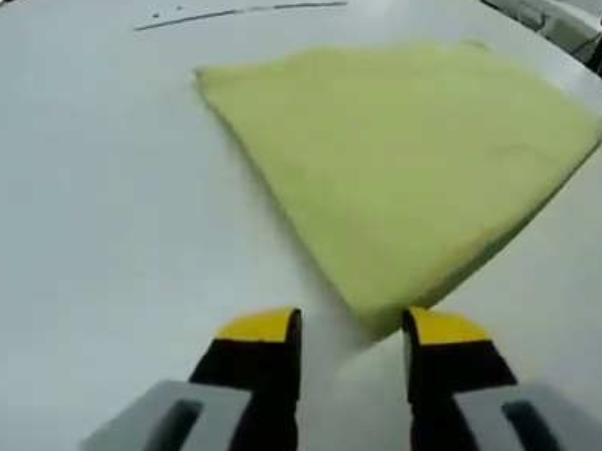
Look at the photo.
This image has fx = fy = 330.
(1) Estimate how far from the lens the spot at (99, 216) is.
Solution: 152 millimeters
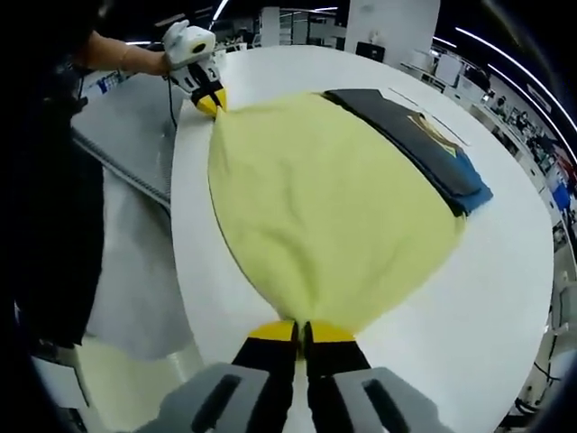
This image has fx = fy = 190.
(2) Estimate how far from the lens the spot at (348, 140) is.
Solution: 215 millimeters
